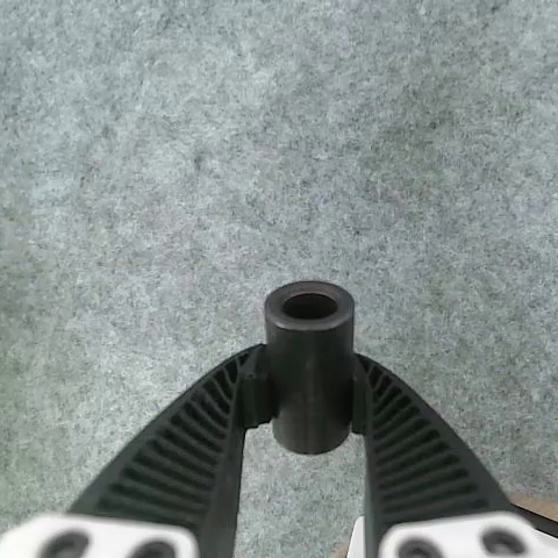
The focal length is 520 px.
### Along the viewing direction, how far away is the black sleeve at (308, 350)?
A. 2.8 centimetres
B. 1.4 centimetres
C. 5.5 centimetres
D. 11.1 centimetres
D

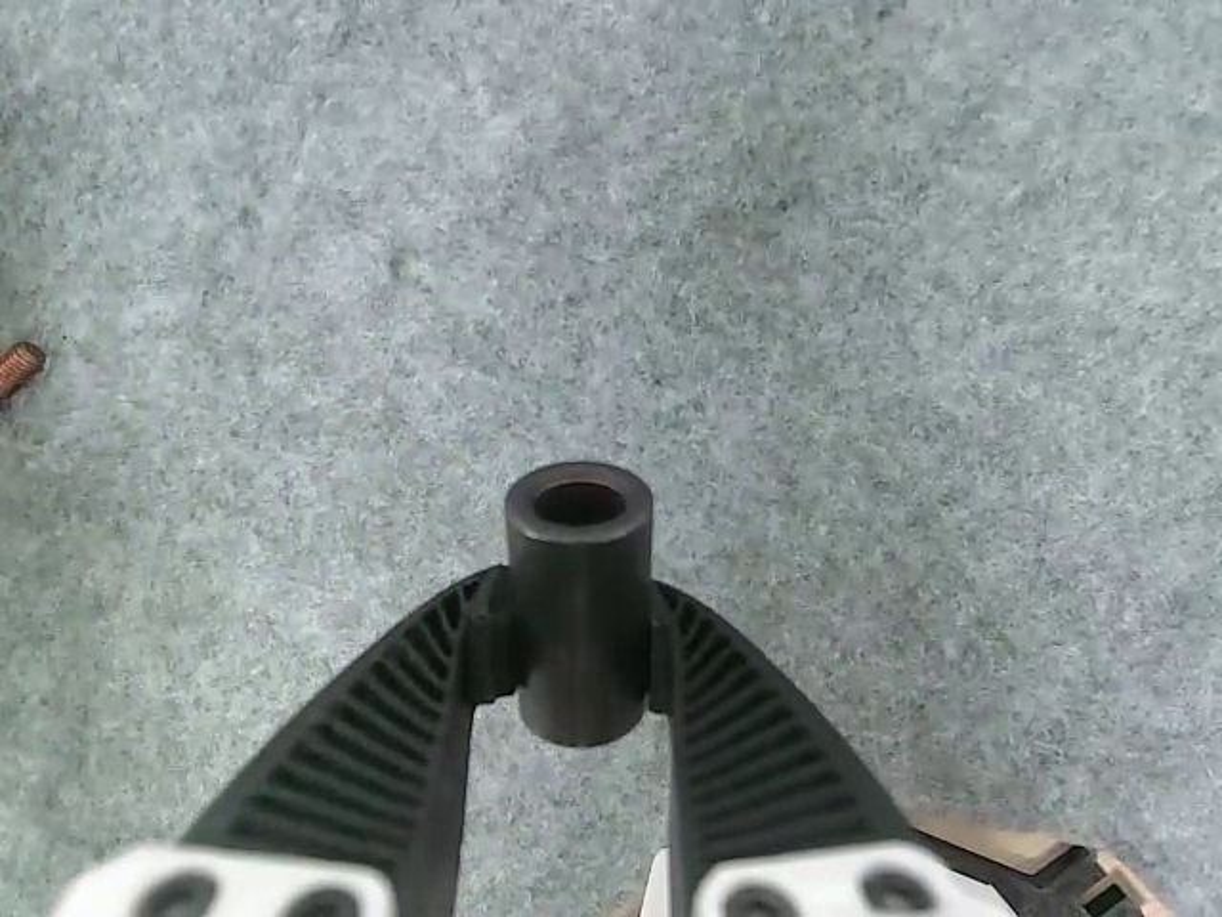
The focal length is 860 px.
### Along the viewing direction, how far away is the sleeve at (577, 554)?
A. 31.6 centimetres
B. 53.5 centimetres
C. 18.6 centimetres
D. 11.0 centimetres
D

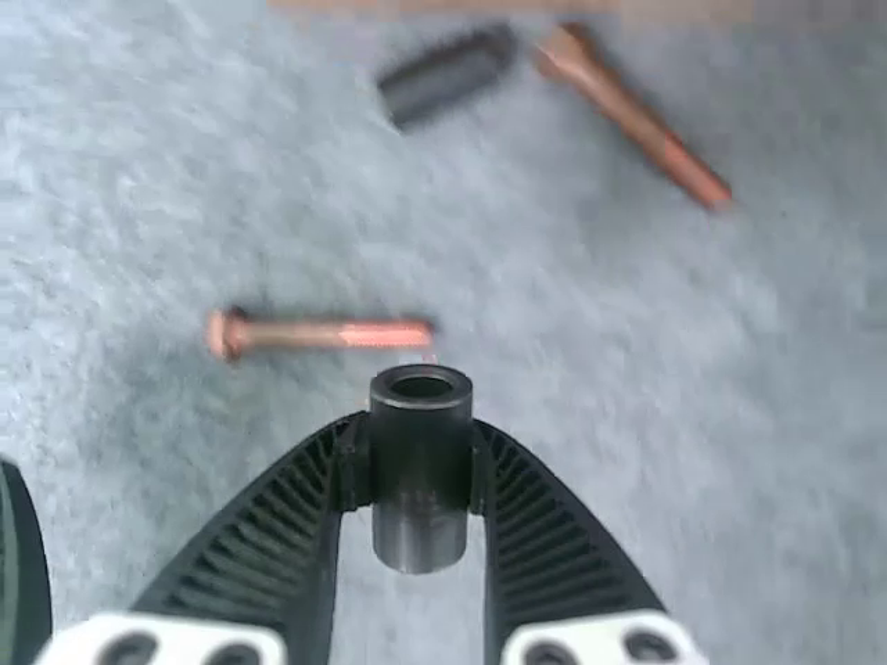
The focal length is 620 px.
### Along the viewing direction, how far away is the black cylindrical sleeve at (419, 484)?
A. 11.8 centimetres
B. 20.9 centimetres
A

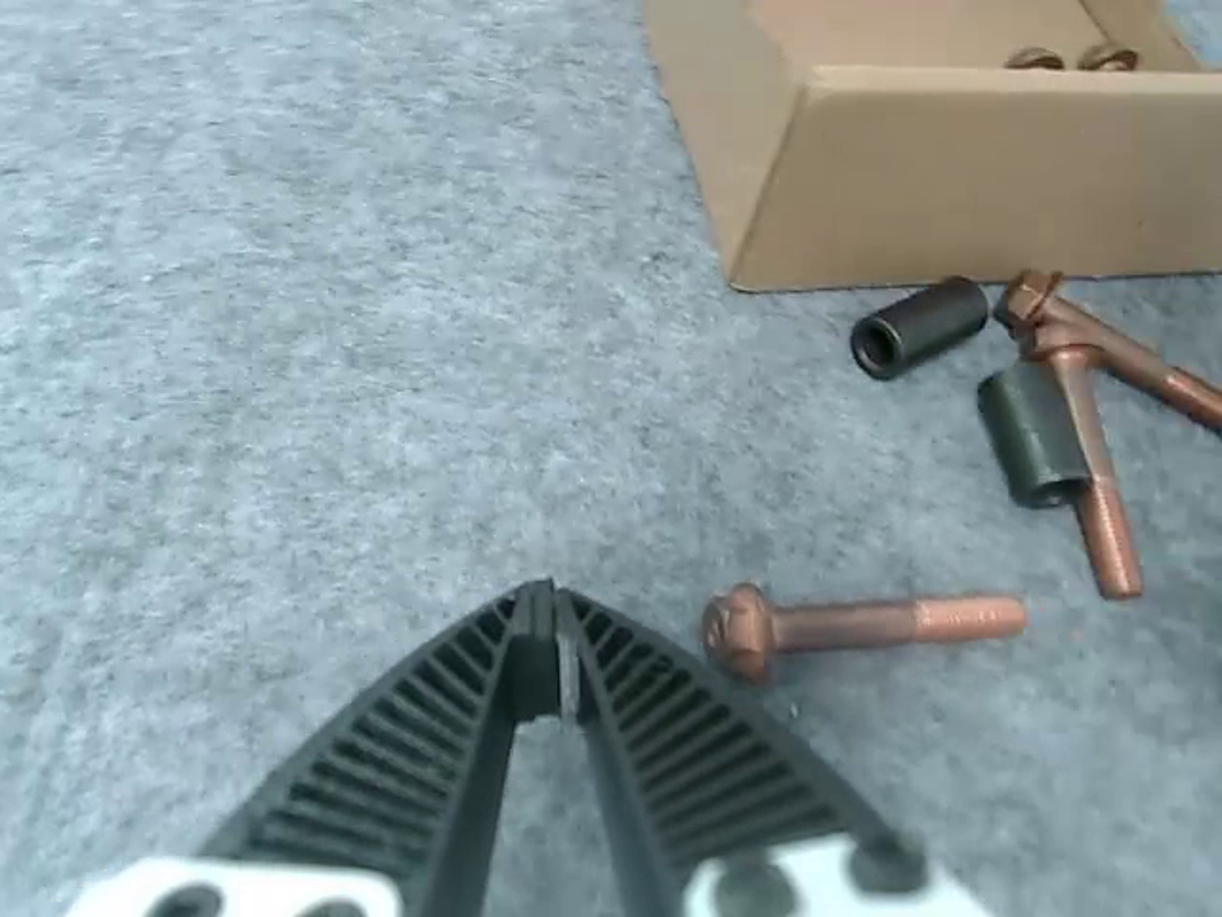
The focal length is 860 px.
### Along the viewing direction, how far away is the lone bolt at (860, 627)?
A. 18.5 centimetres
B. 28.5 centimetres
A

